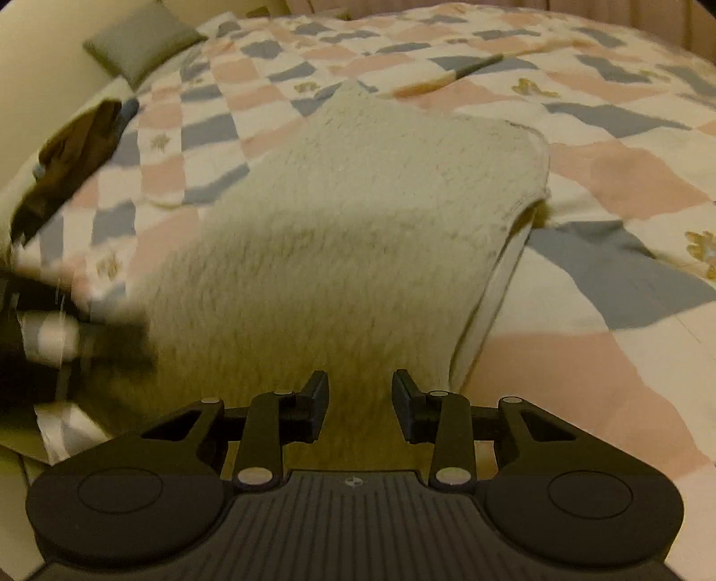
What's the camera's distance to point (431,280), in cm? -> approx. 21.1 cm
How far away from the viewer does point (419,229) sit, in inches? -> approx. 9.4 in
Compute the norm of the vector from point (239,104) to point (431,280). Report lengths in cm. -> approx. 65.9 cm
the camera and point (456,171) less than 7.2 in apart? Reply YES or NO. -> NO
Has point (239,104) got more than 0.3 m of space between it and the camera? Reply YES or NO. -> YES
